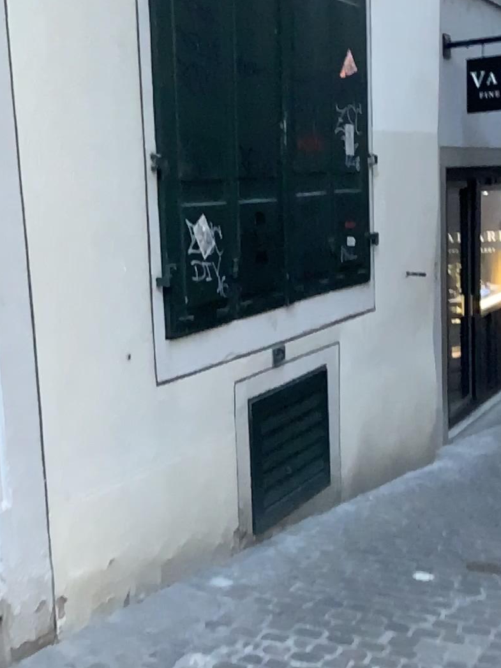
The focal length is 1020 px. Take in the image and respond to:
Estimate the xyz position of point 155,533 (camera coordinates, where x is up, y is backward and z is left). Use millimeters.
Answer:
(-745, -3802, 357)

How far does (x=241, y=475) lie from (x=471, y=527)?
1.29 metres

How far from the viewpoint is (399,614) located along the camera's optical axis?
373cm

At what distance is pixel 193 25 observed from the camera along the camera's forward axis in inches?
152

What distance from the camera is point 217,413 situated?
4.21 m

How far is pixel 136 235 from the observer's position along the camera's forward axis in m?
3.60

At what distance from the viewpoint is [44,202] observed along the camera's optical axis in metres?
3.15

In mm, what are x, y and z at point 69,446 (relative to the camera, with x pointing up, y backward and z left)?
(-367, -3305, 591)

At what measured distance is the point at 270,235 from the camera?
4.54 metres

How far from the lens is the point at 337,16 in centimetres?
504

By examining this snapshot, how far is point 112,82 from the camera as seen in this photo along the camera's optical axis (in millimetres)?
3436

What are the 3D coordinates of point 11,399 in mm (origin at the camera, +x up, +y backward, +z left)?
(-195, -3050, 718)

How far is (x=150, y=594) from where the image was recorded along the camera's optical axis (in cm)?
379
